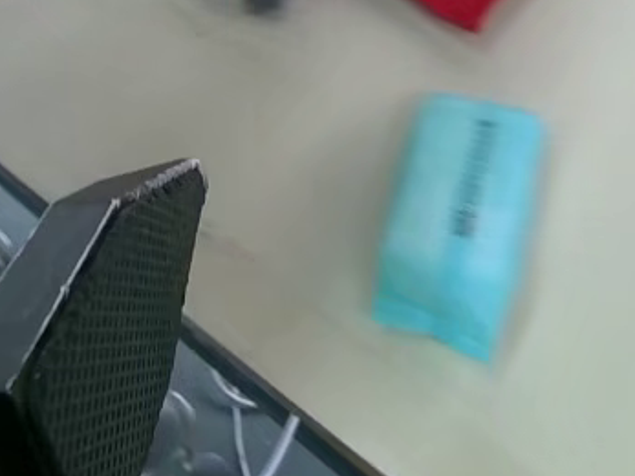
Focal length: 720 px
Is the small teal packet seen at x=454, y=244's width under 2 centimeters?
No.
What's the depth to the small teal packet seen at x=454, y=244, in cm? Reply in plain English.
The small teal packet seen at x=454, y=244 is at a depth of 22.1 centimeters.
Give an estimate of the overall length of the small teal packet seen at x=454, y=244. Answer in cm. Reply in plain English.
The longest visible dimension of the small teal packet seen at x=454, y=244 is 8.3 centimeters.
